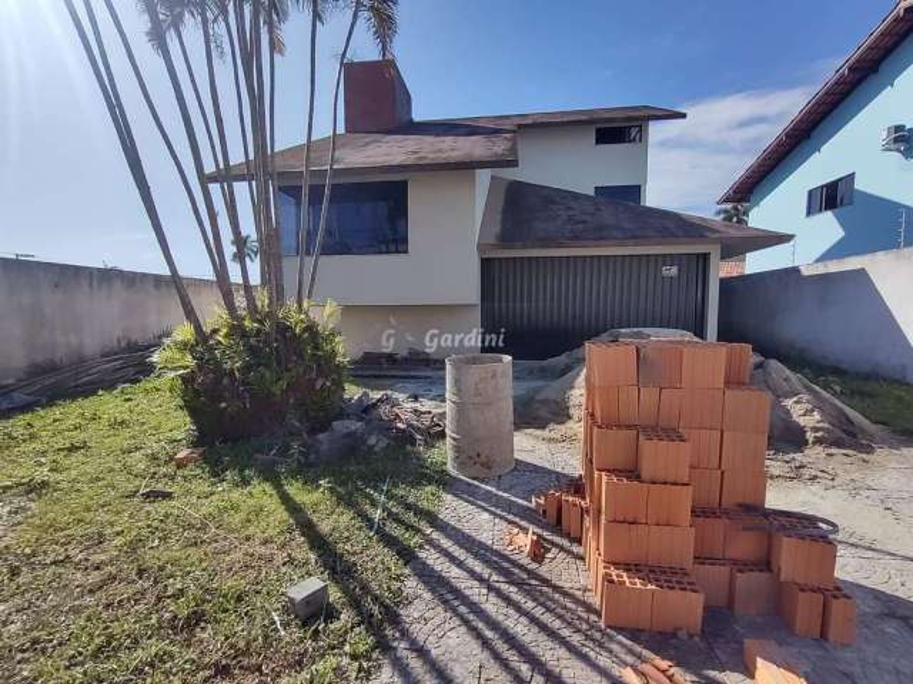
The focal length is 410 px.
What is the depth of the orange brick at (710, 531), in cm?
235.2
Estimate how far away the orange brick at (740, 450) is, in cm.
238.9
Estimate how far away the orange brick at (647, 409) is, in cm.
241.4
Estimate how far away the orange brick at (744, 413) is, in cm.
235.7
